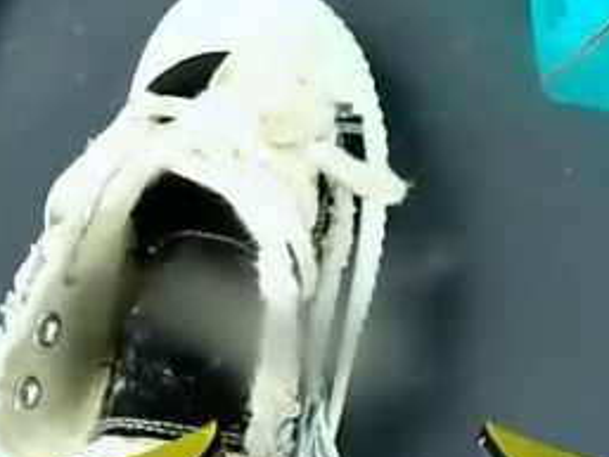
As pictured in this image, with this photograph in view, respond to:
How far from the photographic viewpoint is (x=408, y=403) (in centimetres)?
19.3

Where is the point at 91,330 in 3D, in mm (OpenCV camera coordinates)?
(-62, 29, 134)

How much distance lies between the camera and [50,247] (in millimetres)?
117

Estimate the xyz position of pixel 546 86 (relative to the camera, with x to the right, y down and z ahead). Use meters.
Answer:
(0.105, -0.064, 0.195)

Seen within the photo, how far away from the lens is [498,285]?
0.641 ft

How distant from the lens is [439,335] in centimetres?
19.5

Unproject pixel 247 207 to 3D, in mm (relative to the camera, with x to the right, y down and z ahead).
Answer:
(-14, -5, 126)

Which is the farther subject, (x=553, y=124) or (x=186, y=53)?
(x=553, y=124)

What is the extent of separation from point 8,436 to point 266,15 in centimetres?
14.7

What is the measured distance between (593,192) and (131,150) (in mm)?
187

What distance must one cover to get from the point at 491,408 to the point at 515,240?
0.07 metres

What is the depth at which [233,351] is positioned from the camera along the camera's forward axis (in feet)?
0.41

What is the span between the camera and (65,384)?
12.7 centimetres

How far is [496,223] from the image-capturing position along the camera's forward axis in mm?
198

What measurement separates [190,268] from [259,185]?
31 mm

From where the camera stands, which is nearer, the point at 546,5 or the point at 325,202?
the point at 325,202

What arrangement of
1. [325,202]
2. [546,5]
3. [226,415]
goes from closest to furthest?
[226,415] < [325,202] < [546,5]

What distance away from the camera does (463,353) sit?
0.19 metres

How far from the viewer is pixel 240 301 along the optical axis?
129mm

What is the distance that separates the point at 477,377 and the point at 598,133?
0.12m

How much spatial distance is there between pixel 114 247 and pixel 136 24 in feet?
0.44

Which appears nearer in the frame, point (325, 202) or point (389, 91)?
point (325, 202)

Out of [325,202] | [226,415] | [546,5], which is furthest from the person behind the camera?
[546,5]
